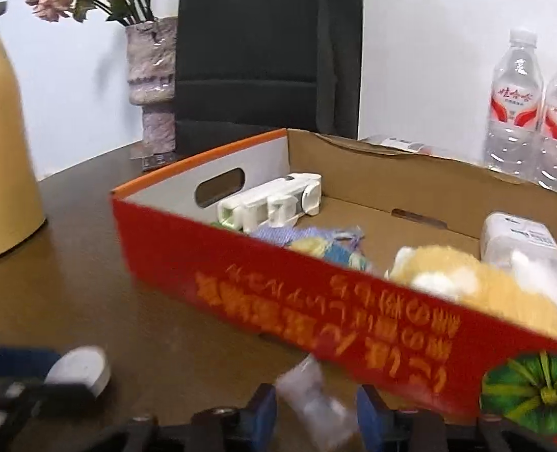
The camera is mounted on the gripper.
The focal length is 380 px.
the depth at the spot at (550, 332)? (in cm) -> about 13.4 cm
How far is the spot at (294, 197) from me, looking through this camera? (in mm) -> about 340 mm
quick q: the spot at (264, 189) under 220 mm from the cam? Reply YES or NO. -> NO
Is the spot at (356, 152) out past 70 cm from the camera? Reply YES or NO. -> NO
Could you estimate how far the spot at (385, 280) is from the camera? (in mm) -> about 149 mm
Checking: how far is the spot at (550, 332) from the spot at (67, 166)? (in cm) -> about 128.4 cm
